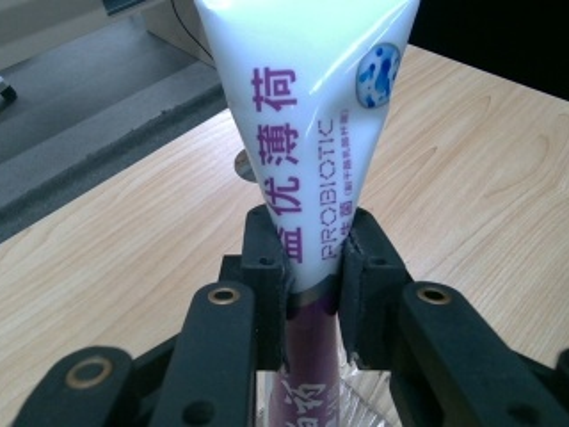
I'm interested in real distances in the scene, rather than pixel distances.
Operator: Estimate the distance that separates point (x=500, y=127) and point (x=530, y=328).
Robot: Approximately 196 millimetres.
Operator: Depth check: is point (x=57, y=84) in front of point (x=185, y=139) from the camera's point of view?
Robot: Nope.
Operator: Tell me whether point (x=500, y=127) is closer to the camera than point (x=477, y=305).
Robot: Nope.
